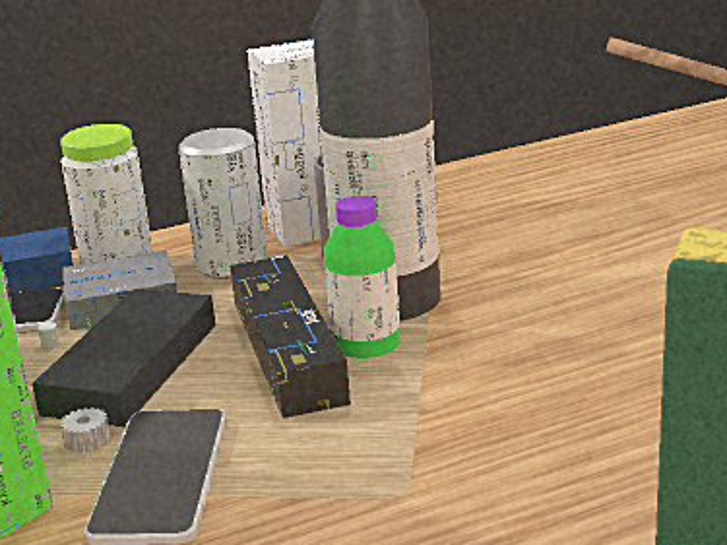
Which sits in front relative to the camera, the block @ (35, 258) or the bottle @ (379, 105)?
Answer:
Closer: the bottle
Depth estimate for the jar @ (105, 192), please.
Answer:
Looks like 100.0 centimeters.
how far away is the spot at pixel (216, 206) from the camera in this shot
Answer:
Somewhere near 99.9 centimeters.
nearer the camera? the spot at pixel (392, 270) or the spot at pixel (84, 224)
Answer:
Should be the spot at pixel (392, 270).
What's the range from the camera to the box @ (111, 284)?
Answer:
Estimated at 97.3 centimeters.
the camera and the spot at pixel (720, 346) less than 50 centimeters apart? Write 1 for yes and 0 for no.
Answer:
1
